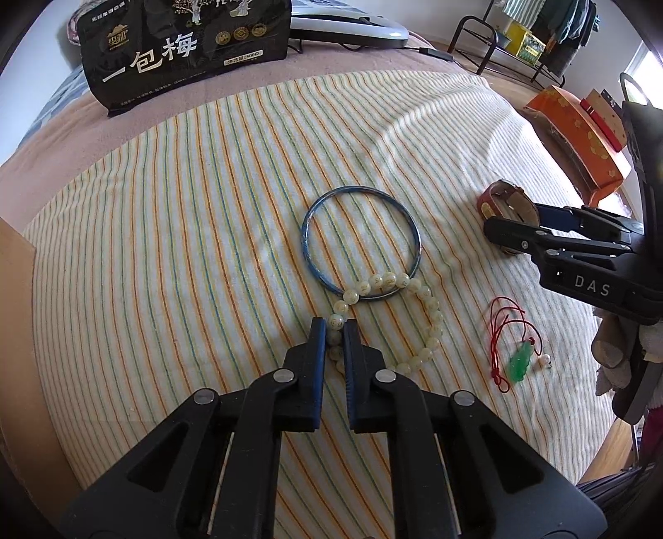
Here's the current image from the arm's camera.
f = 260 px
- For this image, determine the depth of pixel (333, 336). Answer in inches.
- 4.7 inches
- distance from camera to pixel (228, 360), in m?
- 0.109 metres
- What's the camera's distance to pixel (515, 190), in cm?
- 16.2 centimetres
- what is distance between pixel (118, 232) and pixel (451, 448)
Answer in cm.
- 20.2 centimetres
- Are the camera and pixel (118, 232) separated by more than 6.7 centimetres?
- yes
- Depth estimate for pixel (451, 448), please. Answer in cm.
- 5.3 centimetres
